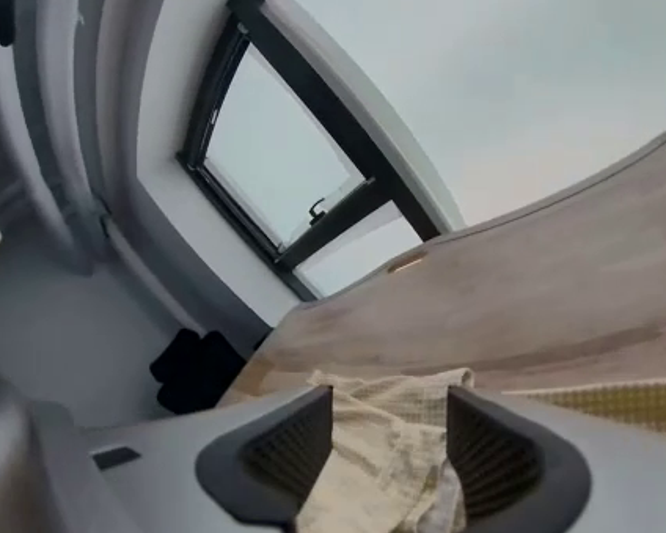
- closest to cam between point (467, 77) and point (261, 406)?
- Point (261, 406).
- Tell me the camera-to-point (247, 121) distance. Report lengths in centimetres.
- Its depth is about 96.8cm.
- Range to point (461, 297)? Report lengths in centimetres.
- Roughly 28.3cm from the viewpoint.
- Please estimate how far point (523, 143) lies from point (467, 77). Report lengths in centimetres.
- That's roughly 25.1cm.
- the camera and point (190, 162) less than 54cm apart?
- no
